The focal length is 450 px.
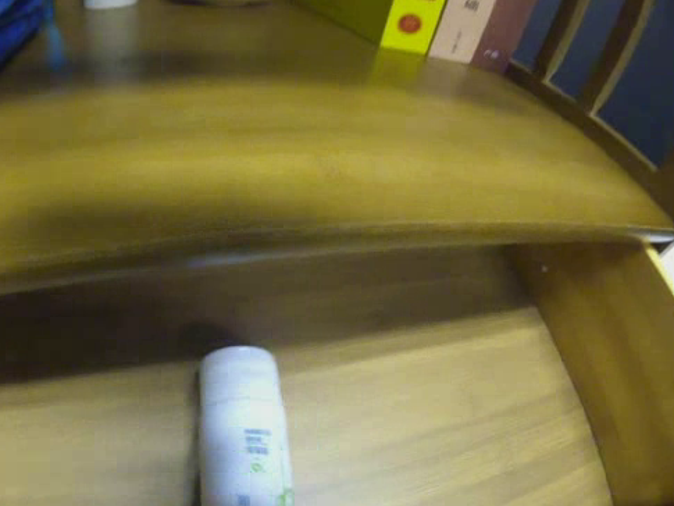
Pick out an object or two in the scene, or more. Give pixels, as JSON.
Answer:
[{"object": "countertop", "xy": [173, 175]}]

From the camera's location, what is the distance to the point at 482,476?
0.722 ft

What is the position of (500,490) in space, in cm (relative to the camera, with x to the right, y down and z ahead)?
(10.3, 14.6, 21.7)

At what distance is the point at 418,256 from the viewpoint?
31.6 centimetres

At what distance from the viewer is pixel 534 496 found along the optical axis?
22.0 centimetres

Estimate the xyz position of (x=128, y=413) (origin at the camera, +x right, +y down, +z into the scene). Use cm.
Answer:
(-9.7, 8.4, 18.4)

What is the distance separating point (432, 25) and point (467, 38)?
2.9cm

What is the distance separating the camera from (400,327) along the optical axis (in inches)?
10.60

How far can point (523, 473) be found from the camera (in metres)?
0.228

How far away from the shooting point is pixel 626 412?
0.813 feet

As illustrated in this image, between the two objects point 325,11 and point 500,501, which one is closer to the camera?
point 500,501

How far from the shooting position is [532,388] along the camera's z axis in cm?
27.2

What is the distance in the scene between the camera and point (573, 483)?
23.4cm

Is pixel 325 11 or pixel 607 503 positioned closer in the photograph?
pixel 607 503

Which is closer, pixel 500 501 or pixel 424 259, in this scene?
pixel 500 501

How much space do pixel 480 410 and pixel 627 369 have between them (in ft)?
0.379

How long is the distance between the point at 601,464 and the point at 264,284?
0.275 metres

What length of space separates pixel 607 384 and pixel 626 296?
2.72 inches
